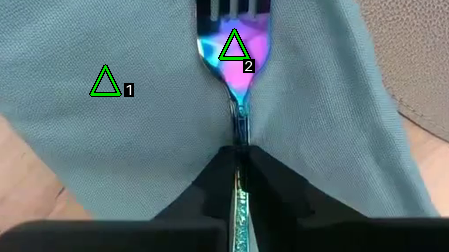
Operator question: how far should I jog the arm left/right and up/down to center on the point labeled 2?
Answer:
left by 0.003 m, then up by 0.043 m
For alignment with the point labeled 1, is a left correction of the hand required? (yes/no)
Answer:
yes
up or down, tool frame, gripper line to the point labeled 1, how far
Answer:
up by 0.031 m
